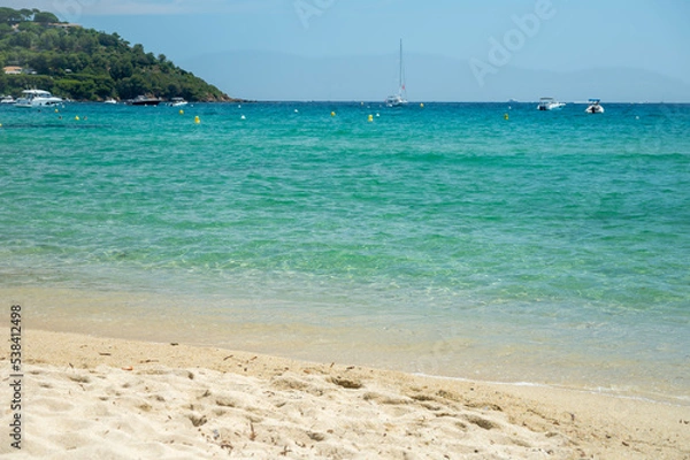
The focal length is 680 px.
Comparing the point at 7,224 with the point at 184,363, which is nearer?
the point at 184,363

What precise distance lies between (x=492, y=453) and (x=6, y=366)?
3.77 m

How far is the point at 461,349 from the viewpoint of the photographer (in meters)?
6.50

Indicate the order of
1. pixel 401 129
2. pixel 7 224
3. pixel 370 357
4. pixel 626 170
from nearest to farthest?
pixel 370 357, pixel 7 224, pixel 626 170, pixel 401 129

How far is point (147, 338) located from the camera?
6.73 metres

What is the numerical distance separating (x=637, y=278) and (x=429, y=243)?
328 cm

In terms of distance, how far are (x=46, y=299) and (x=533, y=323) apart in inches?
220

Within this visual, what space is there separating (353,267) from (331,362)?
3.42m

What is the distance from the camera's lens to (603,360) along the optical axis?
625 centimetres

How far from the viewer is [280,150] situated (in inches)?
1182

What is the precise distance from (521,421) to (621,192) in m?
13.4

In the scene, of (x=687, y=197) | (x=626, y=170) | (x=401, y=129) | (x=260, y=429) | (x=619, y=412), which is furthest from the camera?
(x=401, y=129)

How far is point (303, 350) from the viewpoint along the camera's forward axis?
646 cm

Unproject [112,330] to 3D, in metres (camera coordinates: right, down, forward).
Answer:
(-2.39, 1.03, 6.93)

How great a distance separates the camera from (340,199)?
15633 millimetres

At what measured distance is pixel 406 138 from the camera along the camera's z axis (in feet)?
123

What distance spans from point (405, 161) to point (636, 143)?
642 inches

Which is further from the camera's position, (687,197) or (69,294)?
(687,197)

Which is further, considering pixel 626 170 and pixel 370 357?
pixel 626 170

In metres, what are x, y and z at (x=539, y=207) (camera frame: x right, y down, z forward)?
(4.21, -0.48, 14.58)

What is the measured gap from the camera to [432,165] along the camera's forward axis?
77.3ft

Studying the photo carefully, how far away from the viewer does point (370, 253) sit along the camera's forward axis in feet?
33.5

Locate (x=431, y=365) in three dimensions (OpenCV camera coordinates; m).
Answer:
(0.78, 1.22, 6.11)
